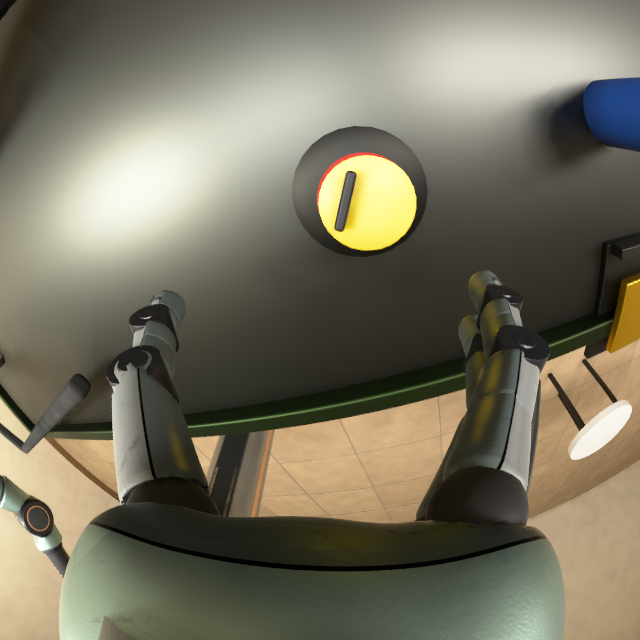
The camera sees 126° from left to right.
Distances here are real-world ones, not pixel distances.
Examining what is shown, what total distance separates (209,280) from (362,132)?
0.200m

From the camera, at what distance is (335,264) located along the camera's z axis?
266 mm

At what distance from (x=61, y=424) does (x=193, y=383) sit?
54.5cm

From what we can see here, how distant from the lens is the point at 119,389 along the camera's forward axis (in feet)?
0.222

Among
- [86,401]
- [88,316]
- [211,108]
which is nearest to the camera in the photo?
[211,108]

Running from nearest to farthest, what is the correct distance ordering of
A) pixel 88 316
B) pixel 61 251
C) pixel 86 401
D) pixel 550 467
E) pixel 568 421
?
pixel 61 251
pixel 88 316
pixel 86 401
pixel 568 421
pixel 550 467

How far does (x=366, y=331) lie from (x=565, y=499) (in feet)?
18.454

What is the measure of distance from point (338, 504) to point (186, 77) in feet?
9.894

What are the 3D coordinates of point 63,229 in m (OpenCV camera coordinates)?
(-0.317, -0.112, 0.249)

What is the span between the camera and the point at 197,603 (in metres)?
0.018

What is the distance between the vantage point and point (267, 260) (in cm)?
26.8

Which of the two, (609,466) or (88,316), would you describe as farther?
(609,466)

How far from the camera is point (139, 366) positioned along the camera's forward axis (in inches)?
2.95

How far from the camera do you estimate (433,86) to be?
0.173 m

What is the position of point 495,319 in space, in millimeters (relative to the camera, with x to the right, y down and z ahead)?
(57, 0, 83)

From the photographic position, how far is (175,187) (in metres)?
0.230

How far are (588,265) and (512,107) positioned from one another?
0.206 m

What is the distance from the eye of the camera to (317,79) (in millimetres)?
179

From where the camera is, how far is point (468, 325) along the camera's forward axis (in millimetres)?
123

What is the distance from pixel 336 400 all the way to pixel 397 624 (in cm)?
32.0

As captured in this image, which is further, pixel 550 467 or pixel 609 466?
pixel 609 466

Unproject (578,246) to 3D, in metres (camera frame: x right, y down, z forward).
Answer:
(0.292, -0.083, 0.230)

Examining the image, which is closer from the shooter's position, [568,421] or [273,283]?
[273,283]
